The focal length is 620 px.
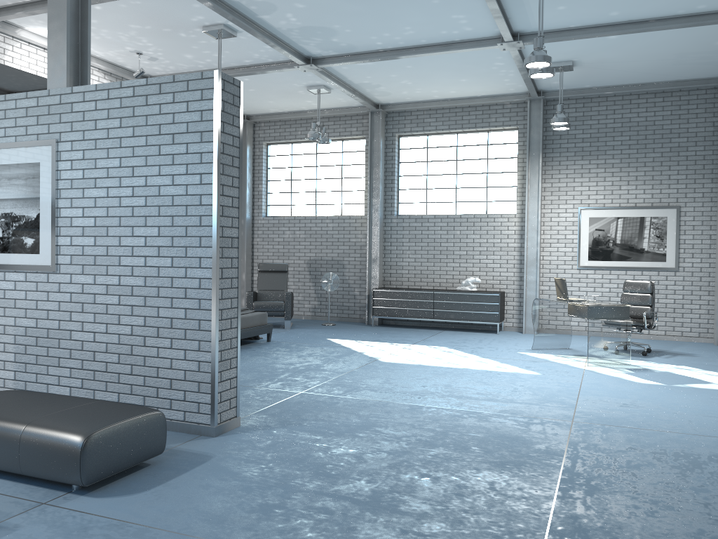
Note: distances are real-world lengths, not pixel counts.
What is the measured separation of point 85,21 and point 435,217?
7220 millimetres

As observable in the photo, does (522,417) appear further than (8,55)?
No

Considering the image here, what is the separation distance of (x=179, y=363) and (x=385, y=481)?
175cm

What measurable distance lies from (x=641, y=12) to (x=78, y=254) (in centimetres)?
632

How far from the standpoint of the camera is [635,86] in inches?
382

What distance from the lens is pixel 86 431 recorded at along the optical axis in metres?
3.23

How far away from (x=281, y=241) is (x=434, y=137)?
358cm

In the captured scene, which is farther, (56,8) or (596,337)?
(596,337)

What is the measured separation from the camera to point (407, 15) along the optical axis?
7.09 metres

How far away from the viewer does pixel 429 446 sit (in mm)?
4123

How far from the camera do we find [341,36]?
7813mm

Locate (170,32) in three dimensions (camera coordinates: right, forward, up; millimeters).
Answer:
(-2348, 7756, 2952)

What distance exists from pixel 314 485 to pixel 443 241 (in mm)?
8078

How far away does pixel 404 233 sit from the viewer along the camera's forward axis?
11.4 m

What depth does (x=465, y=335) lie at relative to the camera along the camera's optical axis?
9.98 metres

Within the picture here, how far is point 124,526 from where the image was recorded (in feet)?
9.36

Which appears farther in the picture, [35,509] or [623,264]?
[623,264]

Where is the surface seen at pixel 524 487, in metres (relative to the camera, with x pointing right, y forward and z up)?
(0.91, 3.42, -1.20)

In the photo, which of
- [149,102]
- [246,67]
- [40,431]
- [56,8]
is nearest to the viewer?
[40,431]

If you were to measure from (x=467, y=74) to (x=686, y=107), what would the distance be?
3486 millimetres

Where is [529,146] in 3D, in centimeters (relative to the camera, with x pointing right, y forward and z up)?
(281, 1028, 203)

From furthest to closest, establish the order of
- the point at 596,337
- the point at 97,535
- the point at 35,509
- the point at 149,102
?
1. the point at 596,337
2. the point at 149,102
3. the point at 35,509
4. the point at 97,535

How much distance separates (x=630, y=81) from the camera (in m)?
9.54
